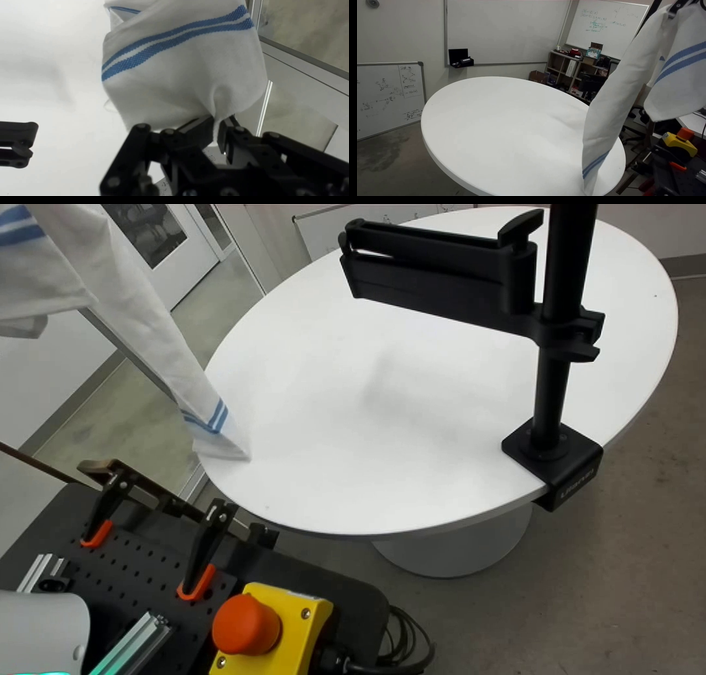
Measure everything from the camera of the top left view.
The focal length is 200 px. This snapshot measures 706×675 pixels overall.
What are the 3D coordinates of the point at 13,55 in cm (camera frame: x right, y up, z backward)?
(-39.1, 10.4, -48.4)

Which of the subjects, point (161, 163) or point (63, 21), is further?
point (63, 21)

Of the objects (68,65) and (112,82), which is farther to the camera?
(68,65)

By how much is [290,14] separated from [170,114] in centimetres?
165.5

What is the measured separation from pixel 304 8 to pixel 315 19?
6.19 inches

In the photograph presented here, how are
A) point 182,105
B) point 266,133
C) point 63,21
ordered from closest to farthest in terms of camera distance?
point 266,133, point 182,105, point 63,21

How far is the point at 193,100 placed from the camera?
0.159 metres

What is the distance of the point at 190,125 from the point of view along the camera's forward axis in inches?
5.32

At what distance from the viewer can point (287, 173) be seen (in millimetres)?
85

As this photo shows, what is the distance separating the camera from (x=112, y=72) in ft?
0.552

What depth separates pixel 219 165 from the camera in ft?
0.307

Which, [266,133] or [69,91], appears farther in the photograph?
[69,91]

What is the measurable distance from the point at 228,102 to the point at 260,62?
0.044 m

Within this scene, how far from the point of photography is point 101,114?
24.97 inches

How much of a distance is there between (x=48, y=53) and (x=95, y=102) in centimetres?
17.9

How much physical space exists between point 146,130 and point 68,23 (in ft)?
1.544

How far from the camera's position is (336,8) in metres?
1.534

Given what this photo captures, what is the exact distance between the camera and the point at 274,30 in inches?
57.46

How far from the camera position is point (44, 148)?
25.19 inches

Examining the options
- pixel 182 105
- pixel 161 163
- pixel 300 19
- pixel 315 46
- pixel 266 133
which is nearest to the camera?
pixel 161 163

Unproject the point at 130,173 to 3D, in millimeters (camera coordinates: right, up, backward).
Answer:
(-20, -33, -88)

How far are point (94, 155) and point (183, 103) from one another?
657mm

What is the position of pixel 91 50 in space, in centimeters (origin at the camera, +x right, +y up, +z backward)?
(-22.0, 12.8, -52.6)
